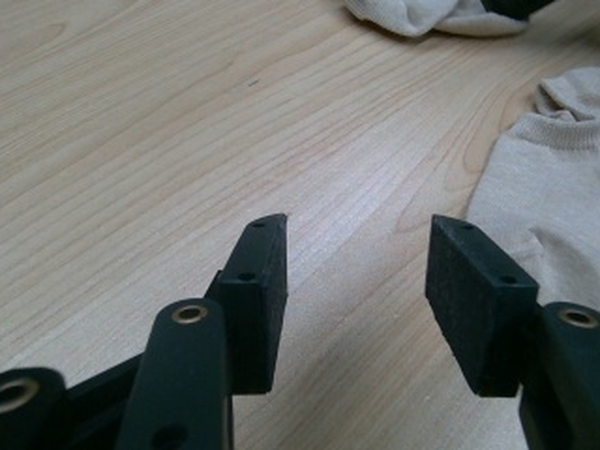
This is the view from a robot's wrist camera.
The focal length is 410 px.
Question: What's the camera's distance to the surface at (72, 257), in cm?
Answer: 15.3 cm

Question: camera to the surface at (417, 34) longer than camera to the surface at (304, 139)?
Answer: yep

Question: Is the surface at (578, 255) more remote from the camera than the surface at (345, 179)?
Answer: nope

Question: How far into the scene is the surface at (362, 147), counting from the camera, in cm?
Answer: 18.1 cm

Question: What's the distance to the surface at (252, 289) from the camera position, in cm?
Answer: 7.2 cm

